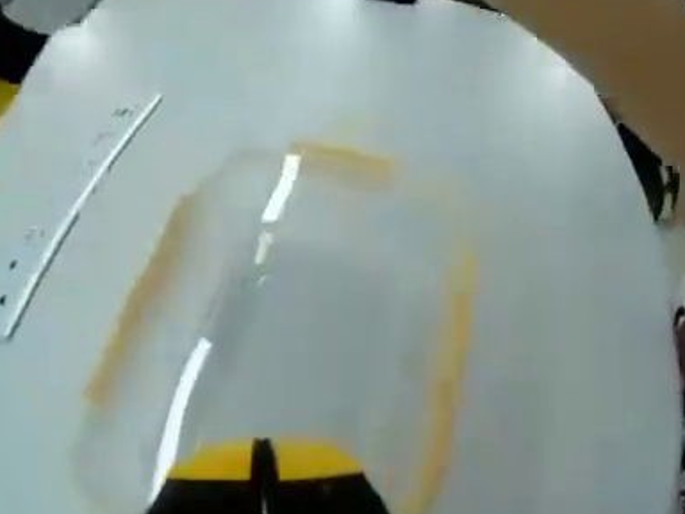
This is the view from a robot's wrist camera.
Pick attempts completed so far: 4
Operator: Estimate, in the real 3D scene, the distance from the point at (65,222) to the white table at (537,284). Answer in a sentence.
Robot: The segment joining the point at (65,222) and the white table at (537,284) has a length of 15.0 inches.
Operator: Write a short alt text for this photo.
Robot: A clear object with yellow-orange strips along its edges on a white table, seen from above a black and yellow gripper.
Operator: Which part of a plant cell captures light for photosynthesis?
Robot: The chloroplast
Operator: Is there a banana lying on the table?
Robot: No, there is no banana on the table.
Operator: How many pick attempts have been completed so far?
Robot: 4 pick attempts have been completed so far.
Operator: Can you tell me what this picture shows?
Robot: It shows a white table with a see-through item edged in yellow-orange strips, a thin white strip off to the left, and a black and yellow gripper at the bottom.
